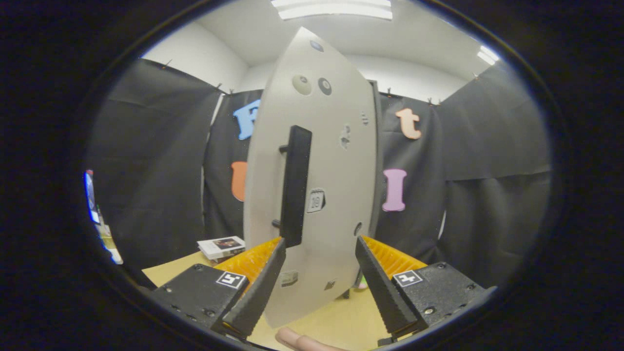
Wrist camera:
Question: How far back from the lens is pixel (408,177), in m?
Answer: Close to 0.722 meters.

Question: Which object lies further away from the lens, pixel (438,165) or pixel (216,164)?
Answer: Pixel (216,164).

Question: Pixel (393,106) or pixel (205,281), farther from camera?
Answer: The more distant is pixel (393,106).

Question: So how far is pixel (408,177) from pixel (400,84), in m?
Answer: Estimated: 0.883 meters.

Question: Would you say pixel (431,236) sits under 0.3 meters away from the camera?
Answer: no

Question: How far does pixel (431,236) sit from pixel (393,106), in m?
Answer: The distance is about 0.894 meters.

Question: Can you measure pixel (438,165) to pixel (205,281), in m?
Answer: About 1.002 meters.

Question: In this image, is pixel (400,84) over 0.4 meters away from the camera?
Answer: yes

